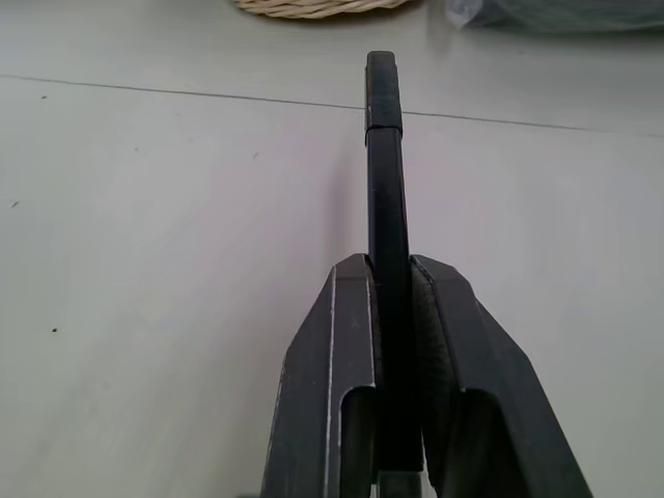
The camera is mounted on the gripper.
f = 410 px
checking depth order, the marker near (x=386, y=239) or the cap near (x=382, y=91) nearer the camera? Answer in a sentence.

When the marker near (x=386, y=239) and the cap near (x=382, y=91) are compared by distance to the camera, the closer is the marker.

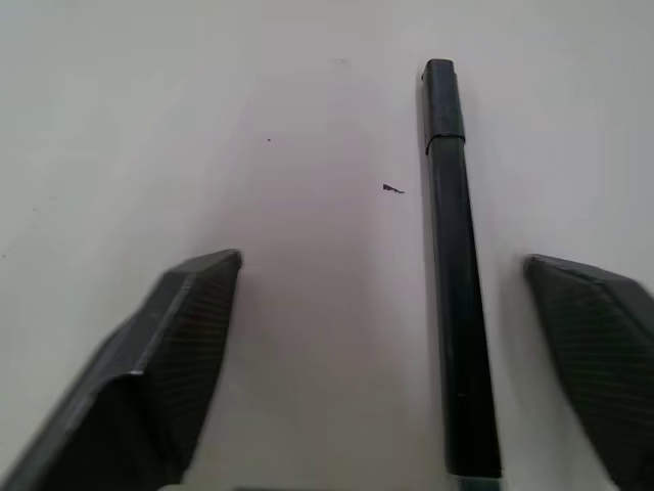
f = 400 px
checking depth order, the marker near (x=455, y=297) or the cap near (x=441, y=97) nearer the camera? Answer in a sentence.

When the marker near (x=455, y=297) and the cap near (x=441, y=97) are compared by distance to the camera, the closer is the marker.

